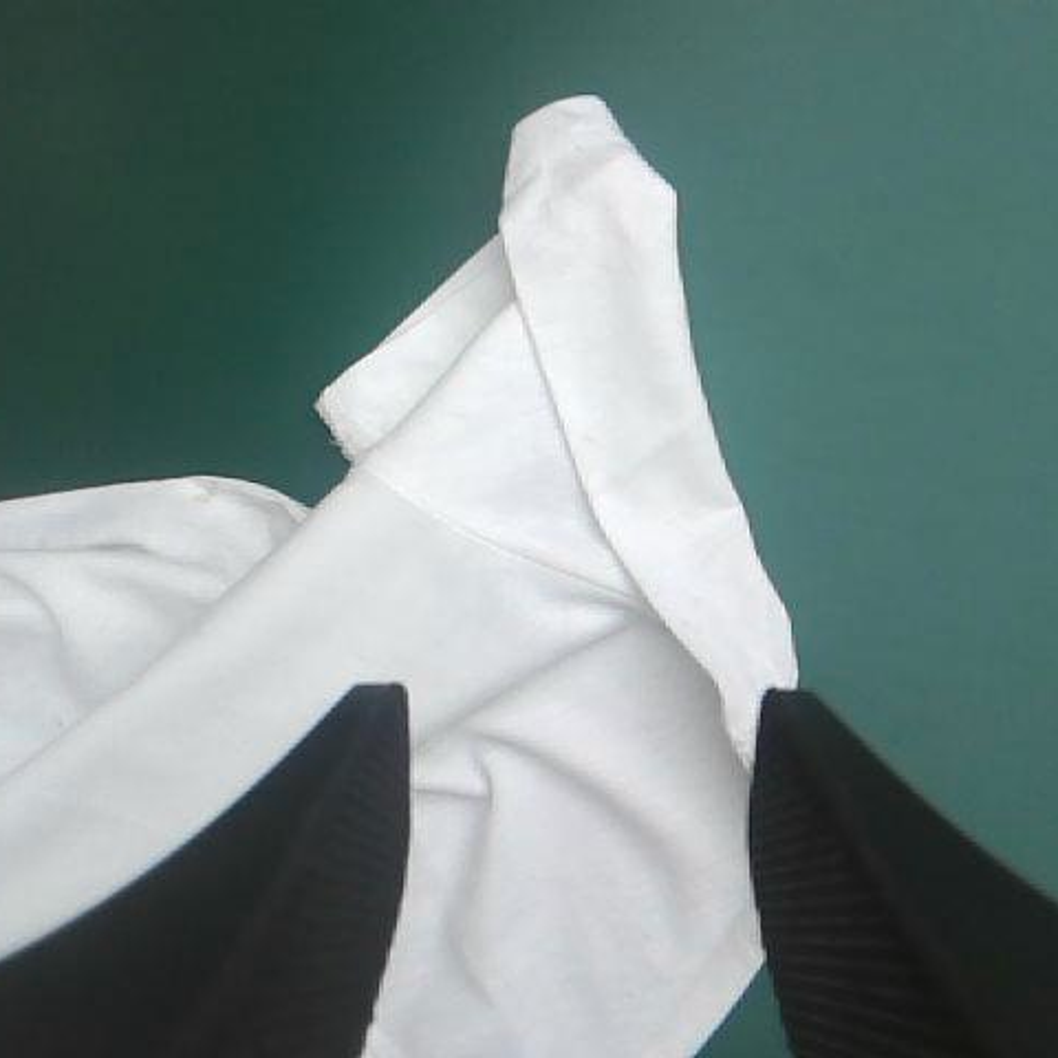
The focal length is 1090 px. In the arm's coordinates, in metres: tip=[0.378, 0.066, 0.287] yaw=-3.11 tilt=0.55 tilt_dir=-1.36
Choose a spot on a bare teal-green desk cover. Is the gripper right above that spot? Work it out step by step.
Bare teal-green desk cover: pixel (979, 225)
Spot straight below the gripper: (642, 706)
Offset right in the picture ≈ 0.102 m
Offset up in the picture ≈ 0.148 m
Picture right, in the arm's axes = (cos(yaw), sin(yaw)) = (cos(-3.11), sin(-3.11)) = (-1.000, -0.032)
Picture up, in the arm's axes = (-sin(yaw), cos(yaw)) = (0.032, -1.000)
Move = offset right × picture right + offset up × picture up = 0.102 × (-1.000, -0.032) + 0.148 × (0.032, -1.000) = (-0.097, -0.151) m
Goal = tip + move = (0.378, 0.066) + (-0.097, -0.151) = (0.281, -0.085) m
Length of the move = √((-0.097)² + (-0.151)²) = 0.179 m
Lined up (within 0.02 m)? 0.179 ≥ 0.02, so no
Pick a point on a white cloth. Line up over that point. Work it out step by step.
White cloth: pixel (530, 552)
Spot straight below the gripper: (642, 706)
Offset right in the picture ≈ -0.035 m
Offset up in the picture ≈ 0.045 m
Picture right, in the arm's axes = (cos(yaw), sin(yaw)) = (cos(-3.11), sin(-3.11)) = (-1.000, -0.032)
Picture up, in the arm's axes = (-sin(yaw), cos(yaw)) = (0.032, -1.000)
Move = offset right × picture right + offset up × picture up = -0.035 × (-1.000, -0.032) + 0.045 × (0.032, -1.000) = (0.036, -0.044) m
Goal = tip + move = (0.378, 0.066) + (0.036, -0.044) = (0.414, 0.022) m
Length of the move = √(0.036² + (-0.044)²) = 0.057 m
Already lined up (within 0.02 m)? 0.057 ≥ 0.02, so no
